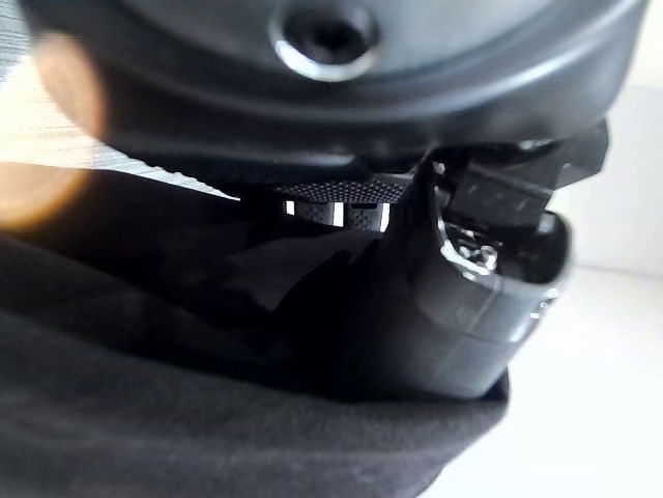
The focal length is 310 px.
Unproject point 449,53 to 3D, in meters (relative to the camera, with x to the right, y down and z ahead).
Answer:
(0.015, -0.031, 0.047)

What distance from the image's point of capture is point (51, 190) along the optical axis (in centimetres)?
9.8

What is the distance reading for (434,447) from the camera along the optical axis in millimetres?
72

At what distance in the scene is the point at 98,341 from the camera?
71mm

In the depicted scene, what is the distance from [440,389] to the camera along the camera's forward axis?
73 mm

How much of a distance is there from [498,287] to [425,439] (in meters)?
0.038

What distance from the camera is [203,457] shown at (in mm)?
64

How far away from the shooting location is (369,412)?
7.1 cm

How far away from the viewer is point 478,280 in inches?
2.42

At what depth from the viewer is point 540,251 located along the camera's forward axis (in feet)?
0.228

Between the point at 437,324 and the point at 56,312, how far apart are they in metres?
0.086

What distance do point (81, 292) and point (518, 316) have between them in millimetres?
101

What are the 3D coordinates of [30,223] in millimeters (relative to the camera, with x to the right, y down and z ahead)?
(-94, -11, 92)

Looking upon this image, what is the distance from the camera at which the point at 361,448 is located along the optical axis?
0.069m

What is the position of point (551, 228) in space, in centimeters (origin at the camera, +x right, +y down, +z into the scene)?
(4.7, -0.7, 7.2)

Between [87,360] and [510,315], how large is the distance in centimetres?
8.7

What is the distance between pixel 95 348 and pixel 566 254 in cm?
10.2
